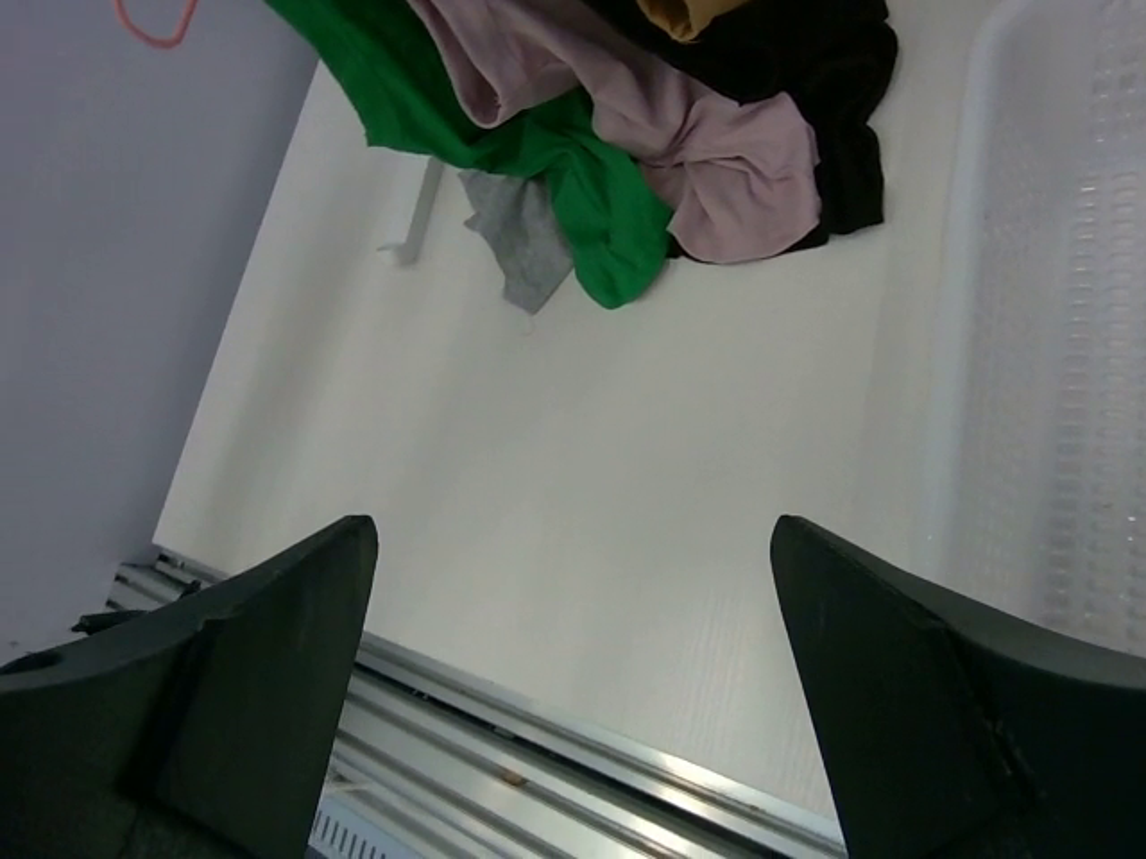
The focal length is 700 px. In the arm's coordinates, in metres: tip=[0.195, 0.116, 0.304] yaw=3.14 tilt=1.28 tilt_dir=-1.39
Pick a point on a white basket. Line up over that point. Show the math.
White basket: at (1035, 433)
Spot straight below the gripper: (863, 629)
Offset right in the picture ≈ 0.102 m
Offset up in the picture ≈ 0.093 m
Picture right, in the arm's axes = (cos(yaw), sin(yaw)) = (cos(3.14), sin(3.14)) = (-1.000, 0.002)
Picture up, in the arm's axes = (-sin(yaw), cos(yaw)) = (-0.002, -1.000)
Move = offset right × picture right + offset up × picture up = 0.102 × (-1.000, 0.002) + 0.093 × (-0.002, -1.000) = (-0.102, -0.093) m
Goal = tip + move = (0.195, 0.116) + (-0.102, -0.093) = (0.093, 0.023) m
Length of the move = √((-0.102)² + (-0.093)²) = 0.138 m
Lined up already (within 0.02 m)? 0.138 ≥ 0.02, so no
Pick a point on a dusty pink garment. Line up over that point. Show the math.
Dusty pink garment: at (726, 161)
Spot straight below the gripper: (863, 629)
Offset right in the picture ≈ -0.041 m
Offset up in the picture ≈ 0.320 m
Picture right, in the arm's axes = (cos(yaw), sin(yaw)) = (cos(3.14), sin(3.14)) = (-1.000, 0.002)
Picture up, in the arm's axes = (-sin(yaw), cos(yaw)) = (-0.002, -1.000)
Move = offset right × picture right + offset up × picture up = -0.041 × (-1.000, 0.002) + 0.320 × (-0.002, -1.000) = (0.040, -0.320) m
Goal = tip + move = (0.195, 0.116) + (0.040, -0.320) = (0.235, -0.204) m
Length of the move = √(0.040² + (-0.320)²) = 0.322 m
Lined up already (within 0.02 m)? 0.322 ≥ 0.02, so no
